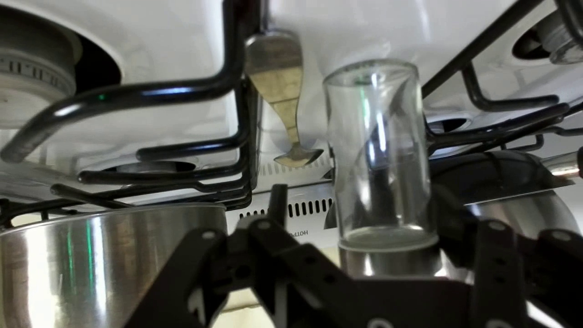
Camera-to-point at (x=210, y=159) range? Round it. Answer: around 26 centimetres
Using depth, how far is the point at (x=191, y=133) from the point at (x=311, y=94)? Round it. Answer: around 11 centimetres
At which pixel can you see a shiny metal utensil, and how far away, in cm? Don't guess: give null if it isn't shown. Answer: (x=282, y=82), 15 centimetres
